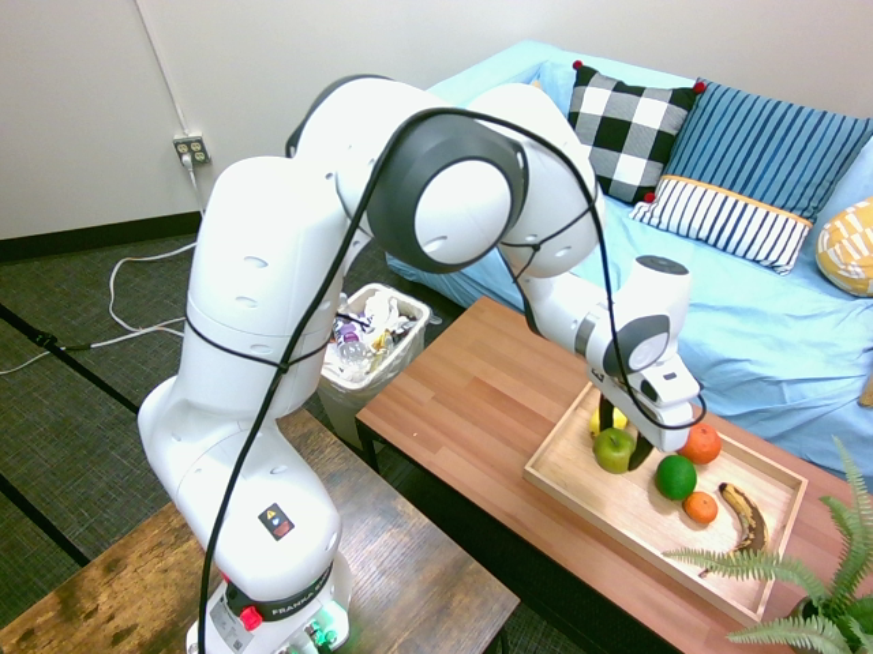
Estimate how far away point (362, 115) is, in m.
0.37
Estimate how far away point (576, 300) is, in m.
0.68
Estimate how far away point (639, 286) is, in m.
0.66
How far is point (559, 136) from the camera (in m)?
0.42
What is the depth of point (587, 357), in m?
0.67
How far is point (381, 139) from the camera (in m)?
0.34
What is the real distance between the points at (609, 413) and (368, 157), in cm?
65.9
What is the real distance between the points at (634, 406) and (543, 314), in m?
0.21
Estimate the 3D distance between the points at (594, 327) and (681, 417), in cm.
19.2
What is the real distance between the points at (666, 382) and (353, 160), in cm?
53.9
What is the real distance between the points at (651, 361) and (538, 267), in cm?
25.6
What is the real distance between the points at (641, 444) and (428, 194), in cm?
61.8
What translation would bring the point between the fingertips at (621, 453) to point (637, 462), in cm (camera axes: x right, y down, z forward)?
0.8, 0.3, -4.8
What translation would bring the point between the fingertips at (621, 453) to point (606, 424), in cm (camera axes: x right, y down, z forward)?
-2.3, -4.6, 0.6
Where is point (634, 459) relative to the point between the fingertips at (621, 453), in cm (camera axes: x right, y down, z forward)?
0.3, -0.2, -5.3
